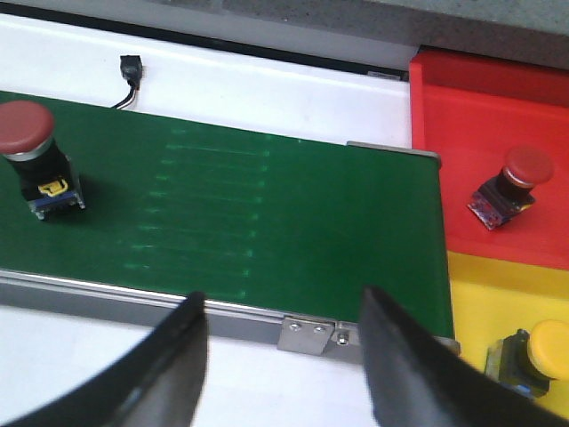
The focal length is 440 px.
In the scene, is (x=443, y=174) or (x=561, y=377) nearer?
(x=561, y=377)

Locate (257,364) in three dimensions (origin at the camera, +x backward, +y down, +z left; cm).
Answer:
(-32.8, 12.0, 1.8)

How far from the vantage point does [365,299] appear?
10.9 cm

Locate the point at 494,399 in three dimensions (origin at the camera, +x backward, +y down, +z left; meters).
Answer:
(-0.067, 0.030, -0.032)

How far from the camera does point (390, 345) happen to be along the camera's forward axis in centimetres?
8.4

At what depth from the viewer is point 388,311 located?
0.318ft

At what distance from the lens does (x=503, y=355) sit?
0.317m

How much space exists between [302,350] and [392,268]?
3.60 inches

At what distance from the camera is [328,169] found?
34.6 centimetres

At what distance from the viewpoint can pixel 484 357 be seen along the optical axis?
0.344 meters

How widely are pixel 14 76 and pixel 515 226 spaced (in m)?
0.528

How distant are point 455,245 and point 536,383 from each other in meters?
0.112

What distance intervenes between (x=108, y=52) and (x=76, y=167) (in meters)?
0.229

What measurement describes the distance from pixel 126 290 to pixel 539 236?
361mm

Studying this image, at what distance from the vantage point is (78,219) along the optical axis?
30.4 centimetres

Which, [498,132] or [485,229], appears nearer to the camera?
[485,229]

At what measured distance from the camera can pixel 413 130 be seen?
42.5cm

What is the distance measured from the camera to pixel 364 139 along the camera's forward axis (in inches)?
18.03

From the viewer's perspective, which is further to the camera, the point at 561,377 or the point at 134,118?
the point at 134,118

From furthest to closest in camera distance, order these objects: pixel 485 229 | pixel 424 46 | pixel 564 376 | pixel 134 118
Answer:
pixel 424 46
pixel 485 229
pixel 134 118
pixel 564 376

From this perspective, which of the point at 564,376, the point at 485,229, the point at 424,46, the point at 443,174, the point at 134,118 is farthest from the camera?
the point at 424,46

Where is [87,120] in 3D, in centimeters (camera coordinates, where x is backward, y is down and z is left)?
(-35.0, -6.6, 15.4)

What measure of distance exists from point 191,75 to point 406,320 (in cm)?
44.9
